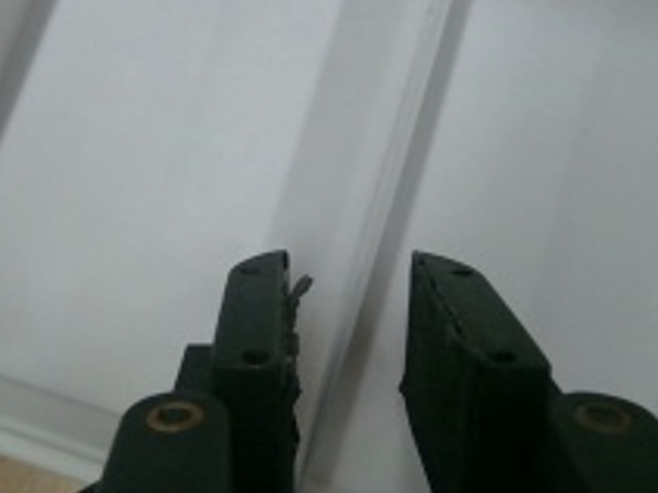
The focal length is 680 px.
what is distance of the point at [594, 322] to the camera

Estimated at 6.5 inches.

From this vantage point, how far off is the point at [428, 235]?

Estimated at 6.8 inches.

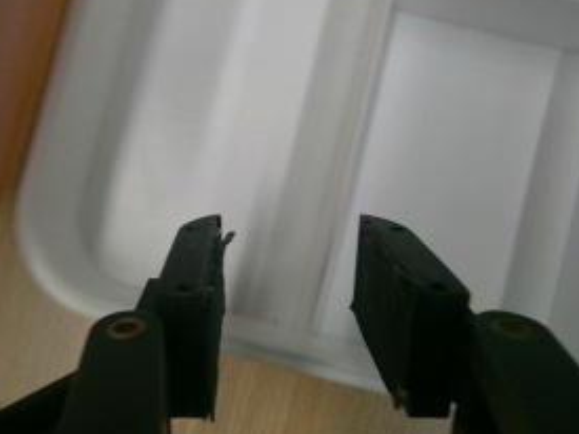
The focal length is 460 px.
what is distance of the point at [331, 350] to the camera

Estimated at 5.3 inches.

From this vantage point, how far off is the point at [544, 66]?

Estimated at 6.1 inches.

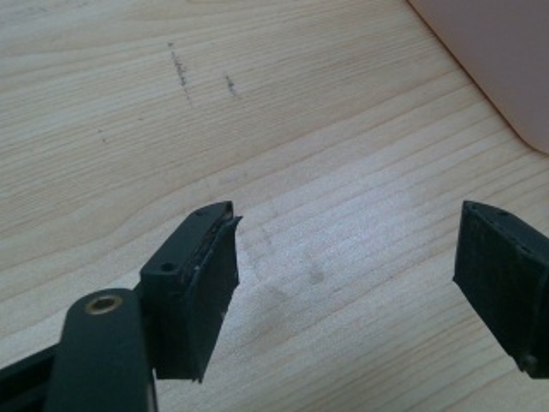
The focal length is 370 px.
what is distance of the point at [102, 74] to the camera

Estimated at 7.6 inches.

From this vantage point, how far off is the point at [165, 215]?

Estimated at 6.4 inches.

